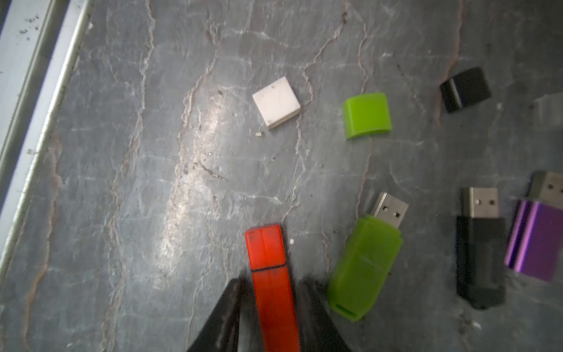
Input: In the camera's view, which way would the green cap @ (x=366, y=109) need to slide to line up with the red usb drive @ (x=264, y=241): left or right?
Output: left
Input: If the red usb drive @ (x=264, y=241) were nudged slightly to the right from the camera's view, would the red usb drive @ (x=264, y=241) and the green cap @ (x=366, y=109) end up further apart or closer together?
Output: closer together
